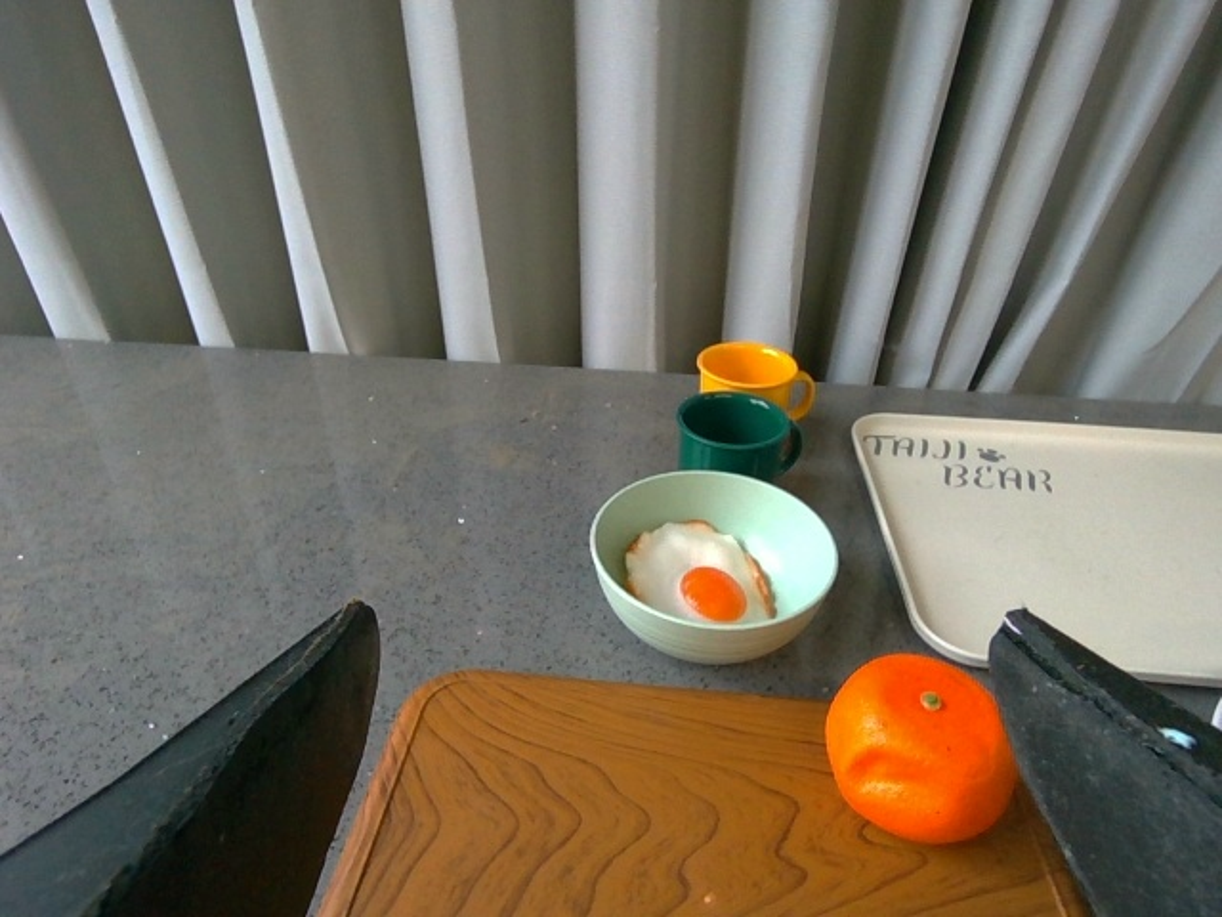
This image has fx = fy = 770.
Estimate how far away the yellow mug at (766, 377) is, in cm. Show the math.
True span ≈ 9.7 cm
Edge pixels: (700, 357), (815, 393)
Apparent span = sqrt((815 - 700)^2 + (393 - 357)^2) = 121 px
Depth = focal length * true span / apparent span = 770 * 9.7 / 121 = 61.7 cm
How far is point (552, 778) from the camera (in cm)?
33.3
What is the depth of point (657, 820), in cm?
31.8
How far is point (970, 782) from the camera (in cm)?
28.1
